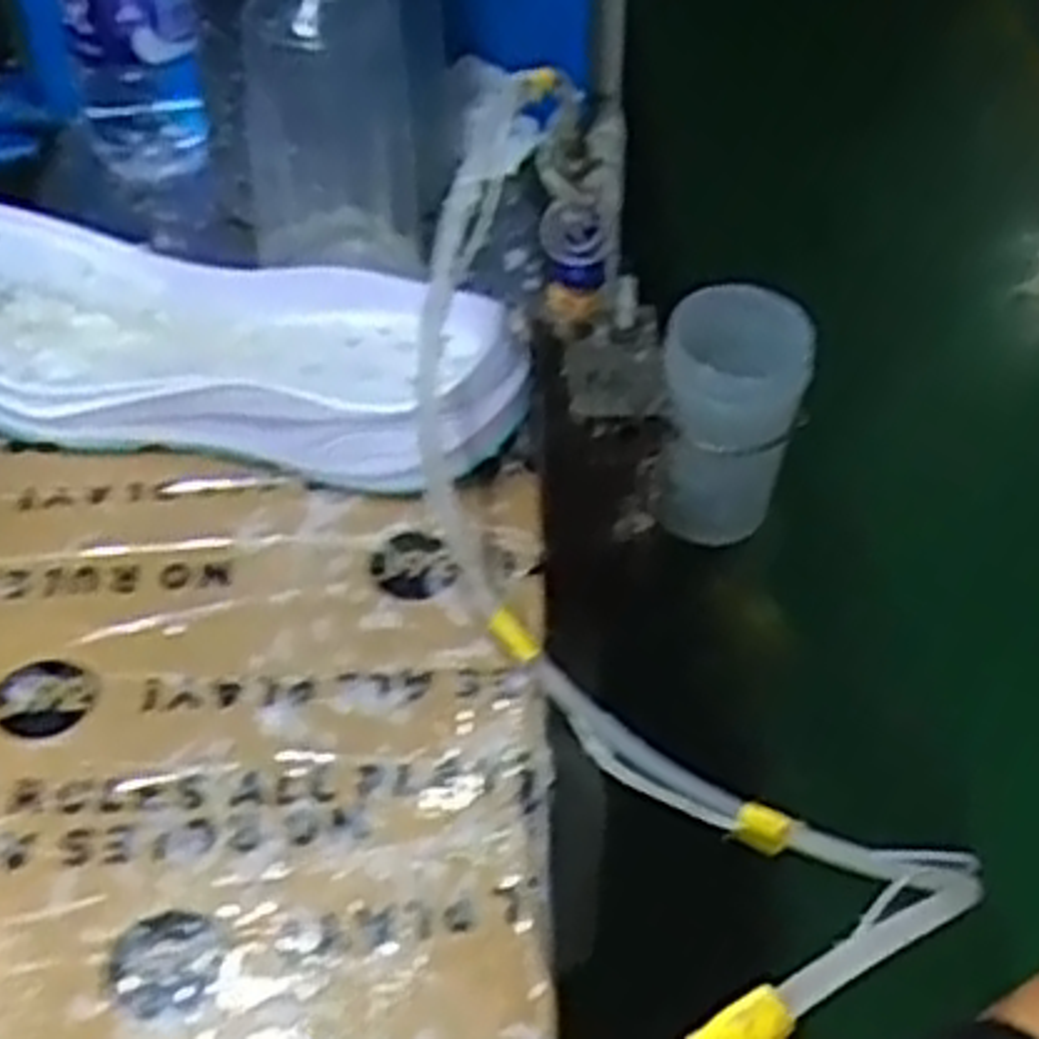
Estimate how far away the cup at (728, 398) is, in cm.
75.0
